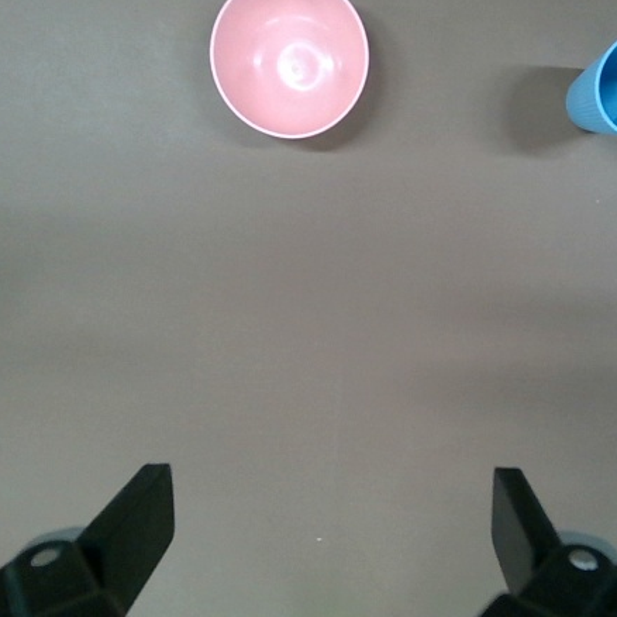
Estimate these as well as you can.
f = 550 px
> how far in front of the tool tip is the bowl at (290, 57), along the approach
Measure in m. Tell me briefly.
0.366m.
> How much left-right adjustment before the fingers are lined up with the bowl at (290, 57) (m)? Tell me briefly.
Maybe 0.062m left.
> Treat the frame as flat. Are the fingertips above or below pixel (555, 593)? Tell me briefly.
The fingertips appear above pixel (555, 593) in the frame.
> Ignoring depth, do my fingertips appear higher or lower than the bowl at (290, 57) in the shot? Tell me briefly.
The fingertips are lower in the shot.
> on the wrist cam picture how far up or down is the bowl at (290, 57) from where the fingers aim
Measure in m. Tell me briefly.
Should be 0.226m up.
